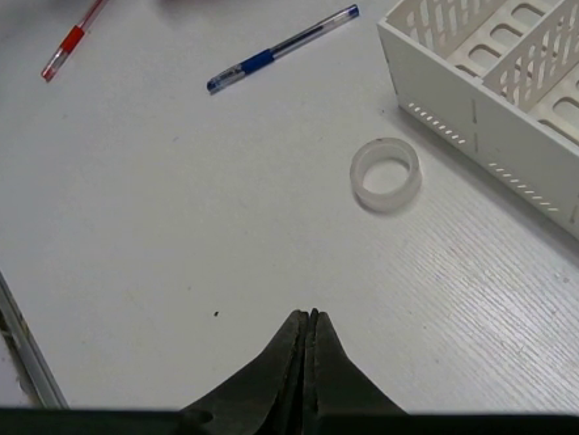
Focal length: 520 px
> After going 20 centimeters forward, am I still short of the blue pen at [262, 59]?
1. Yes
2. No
1. Yes
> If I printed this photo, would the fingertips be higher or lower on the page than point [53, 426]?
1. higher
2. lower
1. higher
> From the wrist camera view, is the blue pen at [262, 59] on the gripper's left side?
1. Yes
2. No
1. Yes
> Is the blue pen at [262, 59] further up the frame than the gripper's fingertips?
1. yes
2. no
1. yes
